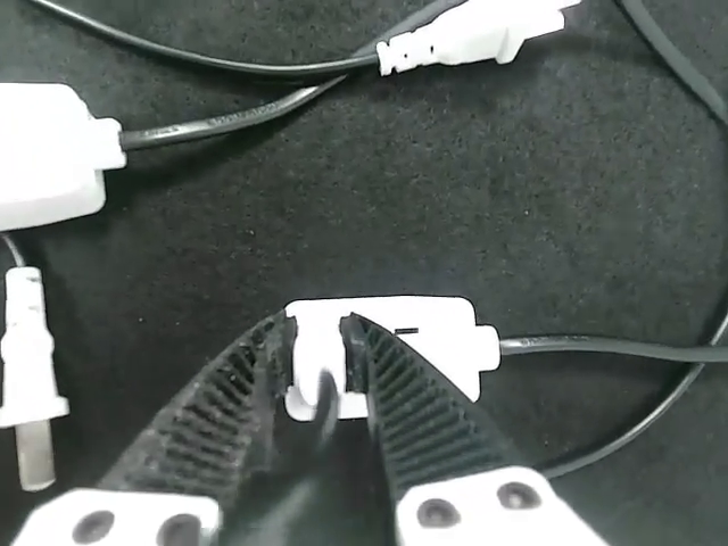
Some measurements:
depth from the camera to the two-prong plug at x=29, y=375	12.0 centimeters.
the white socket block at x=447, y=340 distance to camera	13.3 centimeters.
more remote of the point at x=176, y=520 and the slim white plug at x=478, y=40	The slim white plug at x=478, y=40.
